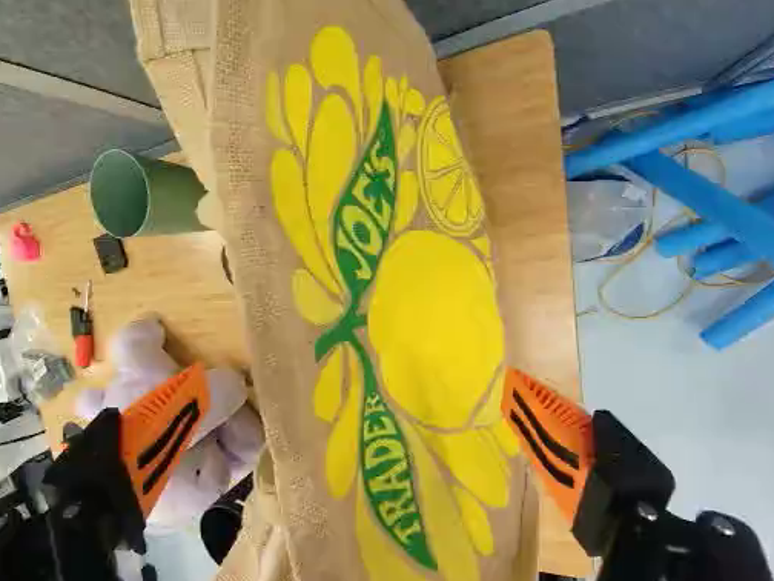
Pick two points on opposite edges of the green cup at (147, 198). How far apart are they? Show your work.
Actual span ≈ 7.5 cm
Opposite edges: (147, 159), (147, 234)
Span in the image = 234 − 159 = 75 px
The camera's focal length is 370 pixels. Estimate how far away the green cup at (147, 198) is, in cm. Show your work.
Depth = focal length × actual span / span in the image = 370 × 7.5 / 75 = 37.0 cm
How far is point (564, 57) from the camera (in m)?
0.537
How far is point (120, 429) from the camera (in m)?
0.125
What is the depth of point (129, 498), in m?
0.117
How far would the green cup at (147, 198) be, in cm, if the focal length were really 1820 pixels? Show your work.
Depth = focal length × actual span / span in the image = 1820 × 7.5 / 75 = 182.0 cm
